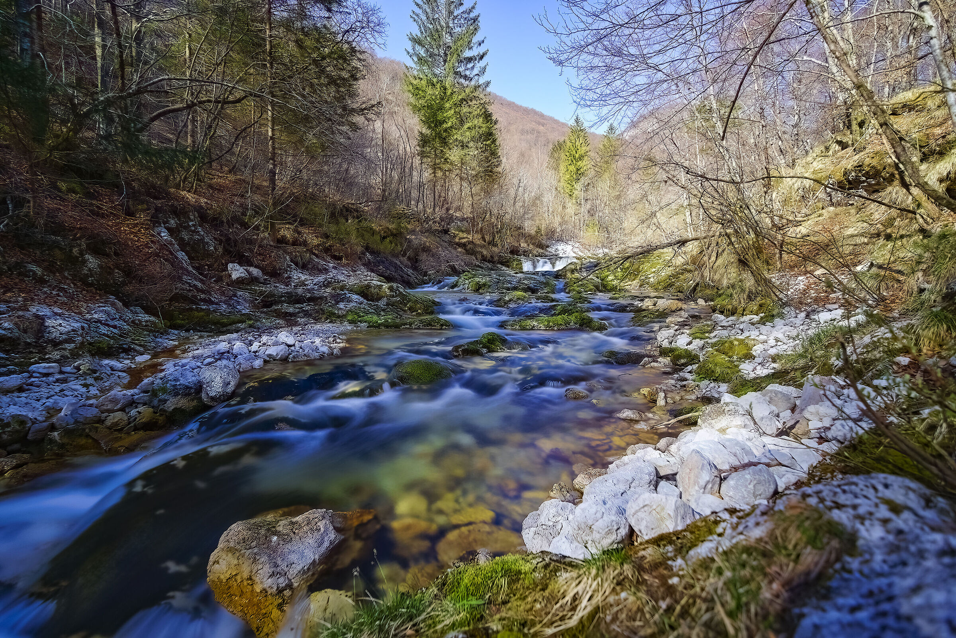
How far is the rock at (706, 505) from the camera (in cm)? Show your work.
Endpoints: (689, 504), (729, 507)
Physical size ≈ 17.9 cm
Size in pixels = √((729 − 689)² + (507 − 504)²) = 40 px
Focal length ≈ 420 px
Depth = focal length × physical size ÷ size in pixels = 420 × 17.9 ÷ 40 = 187.9 cm
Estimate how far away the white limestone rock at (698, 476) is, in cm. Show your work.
Endpoints: (692, 449), (692, 500)
Physical size ≈ 24.3 cm
Size in pixels = 500 − 449 = 51 px
Depth = focal length × physical size ÷ size in pixels = 420 × 24.3 ÷ 51 = 200.1 cm
